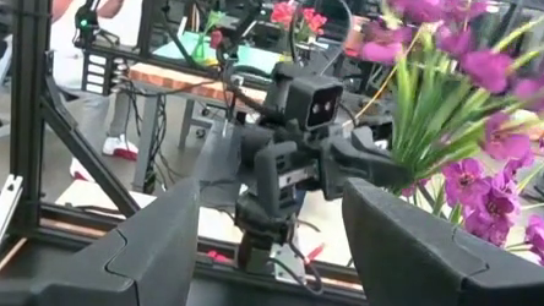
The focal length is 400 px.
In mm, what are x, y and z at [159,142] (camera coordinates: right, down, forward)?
(-510, -48, 1772)

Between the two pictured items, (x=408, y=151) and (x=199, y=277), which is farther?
(x=199, y=277)

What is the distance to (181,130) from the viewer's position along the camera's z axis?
2.91 metres

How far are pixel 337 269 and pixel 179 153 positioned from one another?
2.16 metres

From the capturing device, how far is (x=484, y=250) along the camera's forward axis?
0.229 ft

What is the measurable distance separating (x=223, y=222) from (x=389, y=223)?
682 mm

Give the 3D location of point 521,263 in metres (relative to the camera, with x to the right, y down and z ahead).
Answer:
(0.039, 0.017, 0.066)

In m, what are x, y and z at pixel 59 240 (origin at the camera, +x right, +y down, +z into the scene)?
(-0.330, 0.136, 0.599)

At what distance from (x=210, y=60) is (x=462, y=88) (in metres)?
1.51

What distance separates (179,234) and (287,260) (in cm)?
60.0

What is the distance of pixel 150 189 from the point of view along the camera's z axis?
5.885 ft

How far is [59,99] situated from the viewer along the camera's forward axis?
530 mm

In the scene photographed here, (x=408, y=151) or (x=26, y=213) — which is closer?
(x=408, y=151)

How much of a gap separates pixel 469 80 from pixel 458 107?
0.02 meters

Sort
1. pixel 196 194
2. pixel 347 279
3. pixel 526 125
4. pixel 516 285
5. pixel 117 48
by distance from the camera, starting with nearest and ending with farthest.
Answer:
pixel 516 285 → pixel 196 194 → pixel 526 125 → pixel 347 279 → pixel 117 48

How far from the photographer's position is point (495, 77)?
0.28 metres

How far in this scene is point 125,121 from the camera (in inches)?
93.51

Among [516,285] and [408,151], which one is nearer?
[516,285]

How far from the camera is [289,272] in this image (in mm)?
634

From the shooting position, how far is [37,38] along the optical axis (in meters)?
0.48

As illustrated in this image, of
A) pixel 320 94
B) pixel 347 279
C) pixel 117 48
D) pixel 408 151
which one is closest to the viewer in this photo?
pixel 408 151

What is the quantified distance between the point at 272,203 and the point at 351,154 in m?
0.08

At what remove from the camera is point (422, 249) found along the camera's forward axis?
7.1 centimetres
